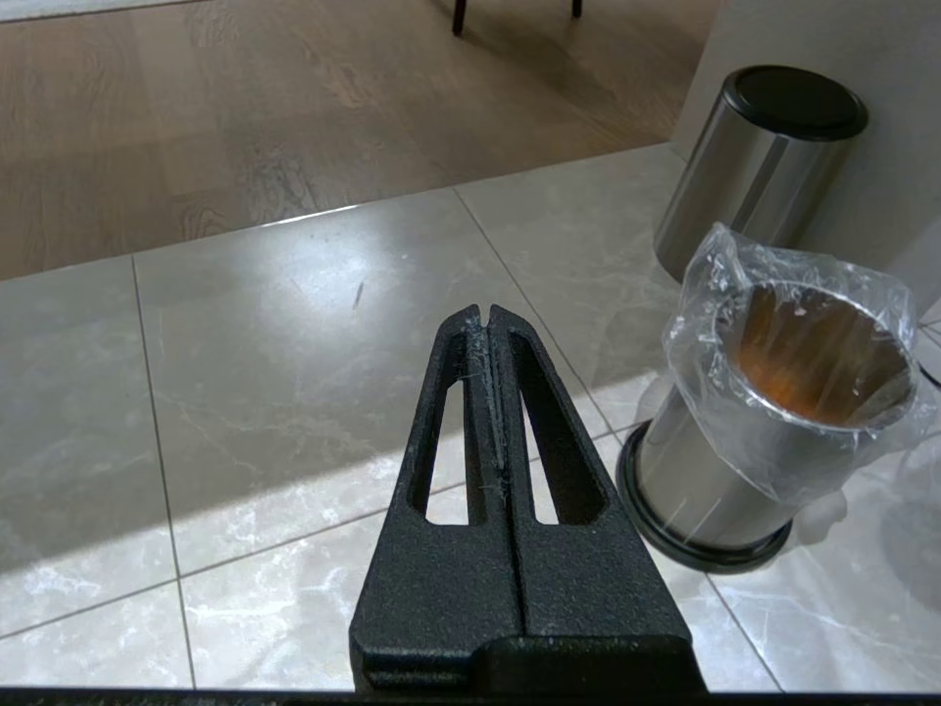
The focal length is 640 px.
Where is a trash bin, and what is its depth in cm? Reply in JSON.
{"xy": [788, 116], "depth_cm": 88.7}
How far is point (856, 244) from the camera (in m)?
1.029
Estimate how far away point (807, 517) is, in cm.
83.7
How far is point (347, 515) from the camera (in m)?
0.826
